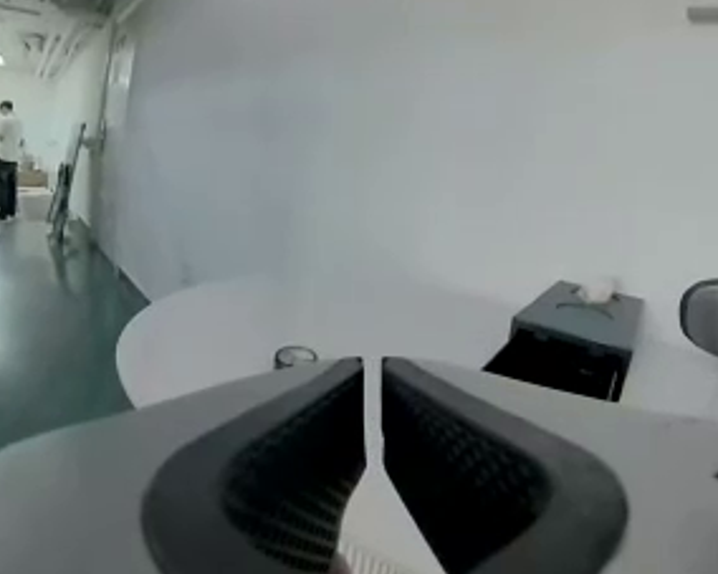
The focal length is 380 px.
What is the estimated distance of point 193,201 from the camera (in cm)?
156.4

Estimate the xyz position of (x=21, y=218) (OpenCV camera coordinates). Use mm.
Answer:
(-3456, -469, 3197)

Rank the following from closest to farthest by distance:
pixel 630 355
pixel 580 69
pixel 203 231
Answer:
pixel 630 355
pixel 580 69
pixel 203 231

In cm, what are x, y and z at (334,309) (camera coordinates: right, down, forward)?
(-4.0, 3.8, 64.6)

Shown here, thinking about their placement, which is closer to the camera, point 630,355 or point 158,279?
point 630,355

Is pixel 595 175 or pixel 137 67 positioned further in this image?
pixel 137 67

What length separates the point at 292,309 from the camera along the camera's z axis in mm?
631

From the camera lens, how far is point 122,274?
247.3 centimetres

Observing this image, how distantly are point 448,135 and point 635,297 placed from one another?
46.8 centimetres

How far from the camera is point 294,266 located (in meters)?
1.136

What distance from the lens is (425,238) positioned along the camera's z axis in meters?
0.817

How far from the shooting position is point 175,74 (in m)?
1.632

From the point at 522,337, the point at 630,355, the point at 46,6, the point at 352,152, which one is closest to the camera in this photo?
the point at 630,355

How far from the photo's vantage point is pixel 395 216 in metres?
0.862

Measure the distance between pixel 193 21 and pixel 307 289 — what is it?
5.400 feet

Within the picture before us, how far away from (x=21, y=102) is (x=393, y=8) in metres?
4.551

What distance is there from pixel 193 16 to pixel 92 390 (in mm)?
1797

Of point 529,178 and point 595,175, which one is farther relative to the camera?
point 529,178

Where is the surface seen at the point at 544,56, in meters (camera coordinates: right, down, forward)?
(0.346, -0.403, 0.564)

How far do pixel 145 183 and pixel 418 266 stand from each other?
1.884 metres

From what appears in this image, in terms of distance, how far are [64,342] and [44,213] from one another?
96.02 inches

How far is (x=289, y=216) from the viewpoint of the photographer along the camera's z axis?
112.3 centimetres

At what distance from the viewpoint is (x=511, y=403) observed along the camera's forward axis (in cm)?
8.3
